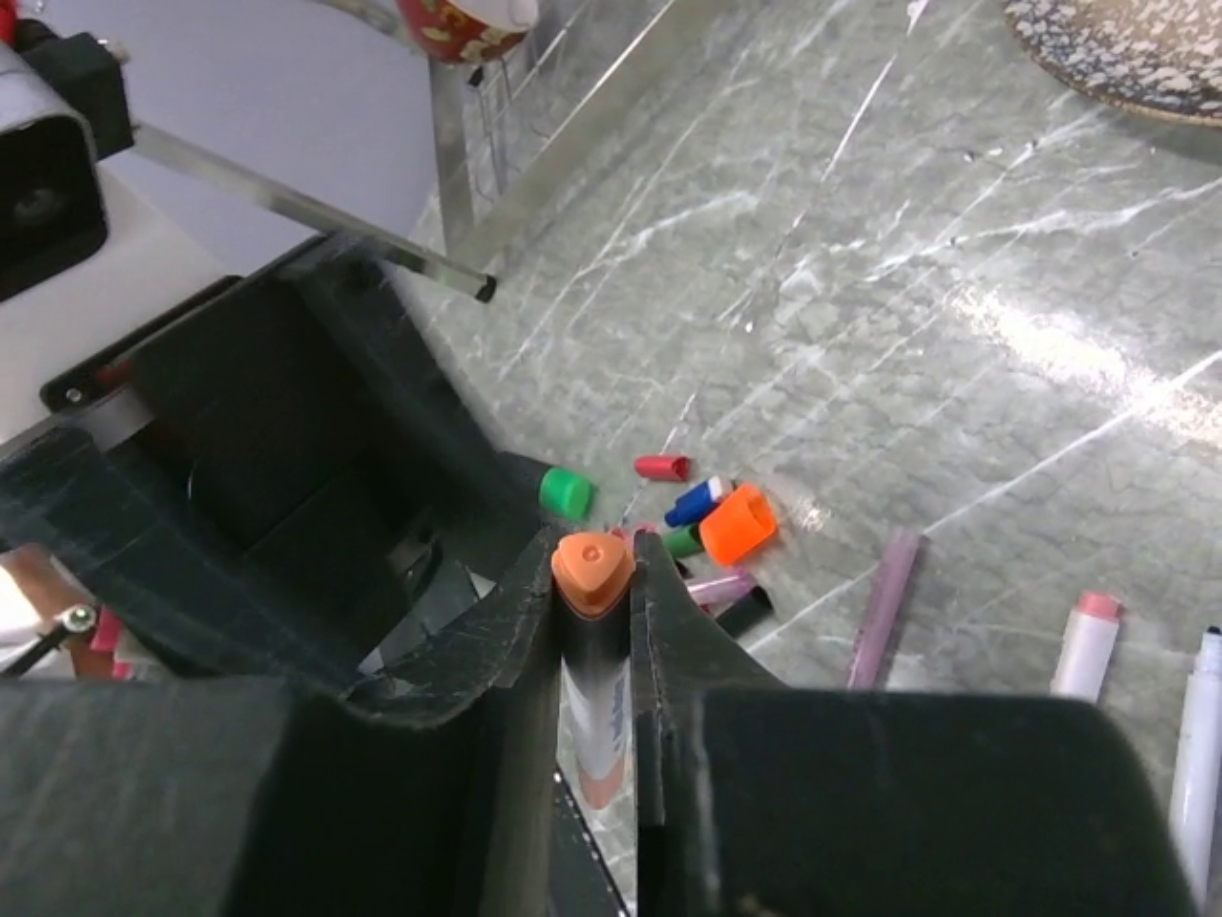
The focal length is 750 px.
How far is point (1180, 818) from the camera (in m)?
0.202
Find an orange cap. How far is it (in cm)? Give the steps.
Pixel: (739, 524)
Endpoints: (704, 549), (767, 502)
Apparent span = √((767 − 704)² + (549 − 502)²) = 79 px
True span ≈ 3.6 cm
Depth = focal length × true span / apparent span = 750 × 3.6 / 79 = 34.2 cm
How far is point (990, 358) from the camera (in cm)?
27.6
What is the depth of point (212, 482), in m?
0.168
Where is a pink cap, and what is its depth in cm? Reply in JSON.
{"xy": [1096, 602], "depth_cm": 22.5}
